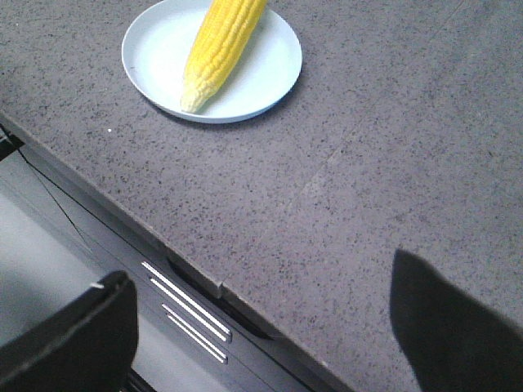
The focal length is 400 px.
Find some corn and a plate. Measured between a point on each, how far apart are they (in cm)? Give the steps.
Corn: pixel (227, 26), depth ~ 38.9 cm
Plate: pixel (158, 40), depth ~ 43.7 cm
Difference across the image ~ 7.8 cm
Depth difference = 43.7 - 38.9 = 4.8 cm
Distance = sqrt(difference across the image**2 + depth difference**2) = sqrt(7.8**2 + 4.8**2) = 9.2 cm
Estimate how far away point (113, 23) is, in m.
0.45
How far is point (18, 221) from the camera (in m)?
1.17
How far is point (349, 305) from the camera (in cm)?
31.6
